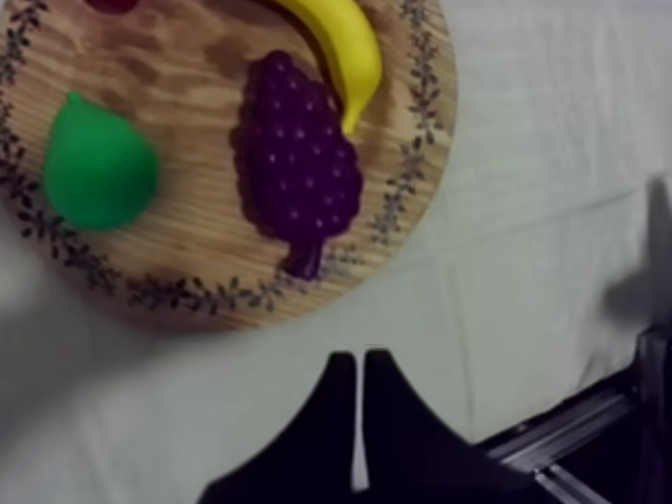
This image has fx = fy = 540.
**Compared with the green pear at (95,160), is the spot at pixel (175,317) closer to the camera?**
No.

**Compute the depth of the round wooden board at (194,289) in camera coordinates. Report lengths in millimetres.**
Somewhere near 330 millimetres.

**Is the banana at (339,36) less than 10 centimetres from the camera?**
No.

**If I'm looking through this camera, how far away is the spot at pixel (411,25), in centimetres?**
I'd estimate 34.9 centimetres.

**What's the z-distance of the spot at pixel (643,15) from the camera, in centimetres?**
42.0 centimetres from the camera.

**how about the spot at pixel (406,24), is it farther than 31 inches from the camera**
No.

